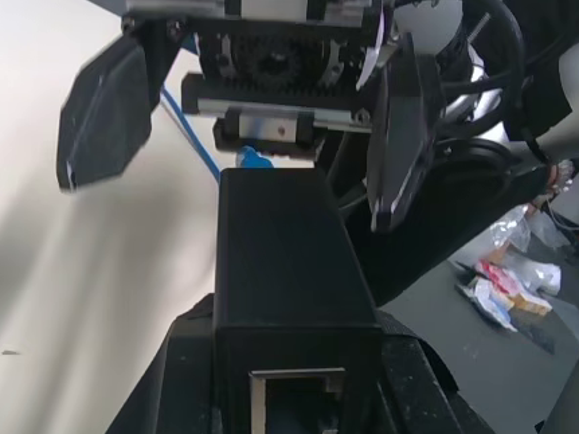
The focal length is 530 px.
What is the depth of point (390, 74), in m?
0.141
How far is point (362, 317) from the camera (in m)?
0.066
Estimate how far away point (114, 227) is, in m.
0.295
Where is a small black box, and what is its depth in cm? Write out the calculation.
Position in the image: (298, 335)
Edge pixels: (215, 377), (378, 377)
Span in the image = 378 − 215 = 163 px
True span ≈ 2.1 cm
Depth = focal length × true span ÷ span in the image = 530 × 2.1 ÷ 163 = 6.8 cm
